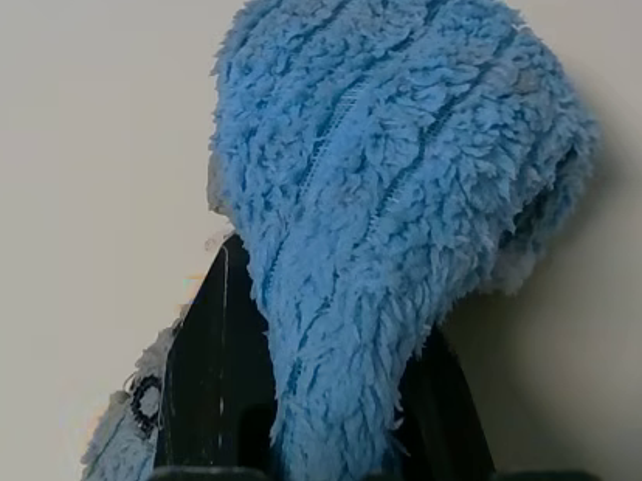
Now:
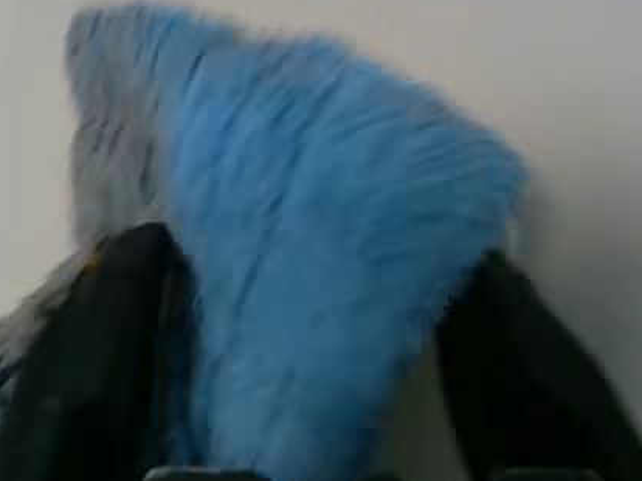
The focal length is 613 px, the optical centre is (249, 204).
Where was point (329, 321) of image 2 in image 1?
moved
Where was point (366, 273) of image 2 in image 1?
moved
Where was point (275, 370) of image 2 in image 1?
moved
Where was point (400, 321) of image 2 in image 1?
moved
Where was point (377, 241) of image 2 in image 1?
moved
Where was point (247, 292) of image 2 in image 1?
moved
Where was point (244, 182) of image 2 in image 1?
moved
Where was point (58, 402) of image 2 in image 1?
on the gripper
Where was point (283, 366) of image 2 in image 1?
moved
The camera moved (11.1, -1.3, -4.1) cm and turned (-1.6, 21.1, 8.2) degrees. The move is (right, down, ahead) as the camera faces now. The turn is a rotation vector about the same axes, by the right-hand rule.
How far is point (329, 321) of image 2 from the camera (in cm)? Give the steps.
Match in image 1: it moved, so can't triangulate
Depth: about 8.9 cm
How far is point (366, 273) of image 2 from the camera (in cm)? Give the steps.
Match in image 1: it moved, so can't triangulate
Depth: about 9.0 cm
